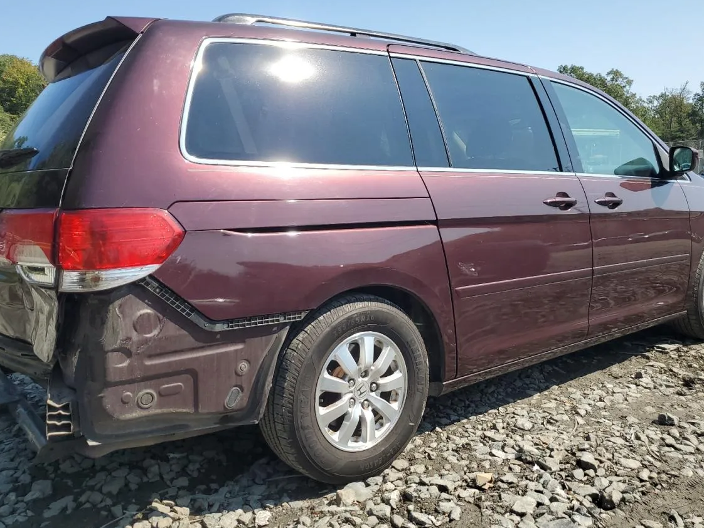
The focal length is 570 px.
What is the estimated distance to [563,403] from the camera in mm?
3303

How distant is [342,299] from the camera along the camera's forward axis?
2.36 metres

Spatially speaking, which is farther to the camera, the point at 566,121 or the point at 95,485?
the point at 566,121

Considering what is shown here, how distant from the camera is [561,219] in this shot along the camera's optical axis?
125 inches

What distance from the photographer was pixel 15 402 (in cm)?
232

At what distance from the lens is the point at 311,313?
228 cm

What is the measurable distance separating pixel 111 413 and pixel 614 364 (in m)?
3.37

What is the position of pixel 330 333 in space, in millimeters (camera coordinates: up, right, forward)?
(-279, -86, 2269)

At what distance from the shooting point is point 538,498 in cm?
232

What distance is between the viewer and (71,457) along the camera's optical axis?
2.78 meters

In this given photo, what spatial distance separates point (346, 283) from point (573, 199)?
168 centimetres

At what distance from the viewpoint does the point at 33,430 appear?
6.72ft

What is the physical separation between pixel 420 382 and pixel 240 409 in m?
0.85

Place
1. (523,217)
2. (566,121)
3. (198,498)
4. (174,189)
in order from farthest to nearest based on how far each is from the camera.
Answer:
(566,121), (523,217), (198,498), (174,189)

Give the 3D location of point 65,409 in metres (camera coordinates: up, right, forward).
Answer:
(-0.49, -0.96, 1.92)

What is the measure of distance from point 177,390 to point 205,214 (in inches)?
24.9

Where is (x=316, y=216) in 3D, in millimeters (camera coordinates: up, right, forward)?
(190, -140, 2242)

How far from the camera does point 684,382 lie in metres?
3.61

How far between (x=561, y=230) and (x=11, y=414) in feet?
9.21

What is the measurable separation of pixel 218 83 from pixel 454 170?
1.21m

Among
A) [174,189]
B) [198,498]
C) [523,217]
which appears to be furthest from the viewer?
[523,217]

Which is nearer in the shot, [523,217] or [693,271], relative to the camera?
[523,217]

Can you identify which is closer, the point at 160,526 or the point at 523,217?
the point at 160,526
